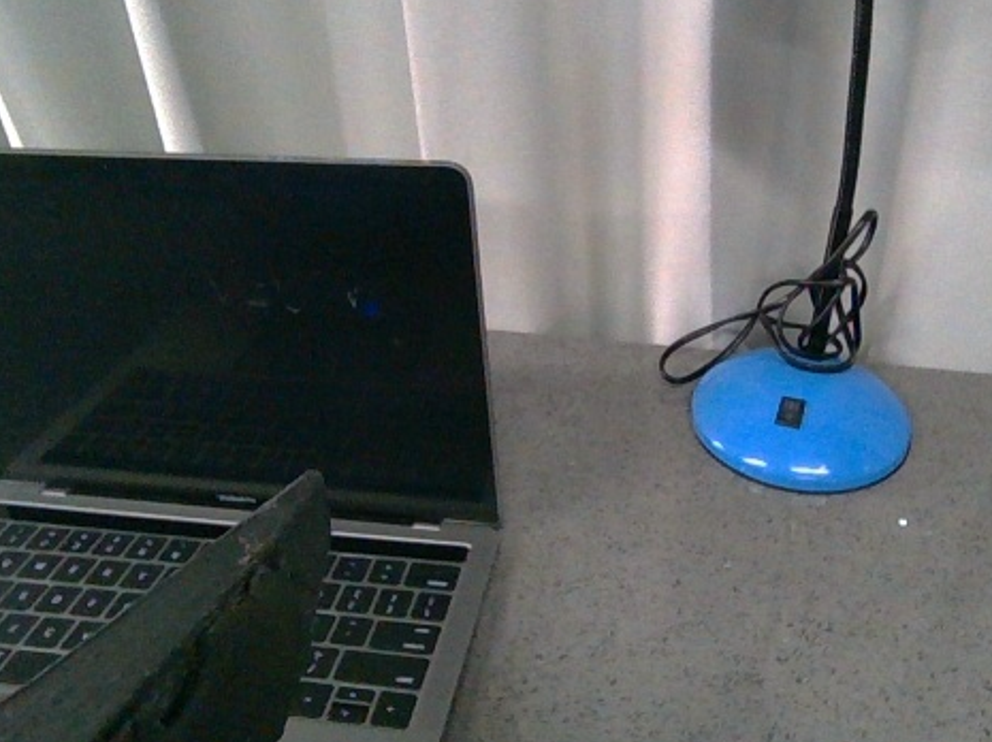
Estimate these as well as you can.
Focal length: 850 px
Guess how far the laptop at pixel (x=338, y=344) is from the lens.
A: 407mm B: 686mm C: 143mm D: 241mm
A: 407mm

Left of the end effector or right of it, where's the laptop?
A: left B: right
A: left

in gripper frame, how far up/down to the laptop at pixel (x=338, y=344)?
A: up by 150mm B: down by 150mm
B: down by 150mm

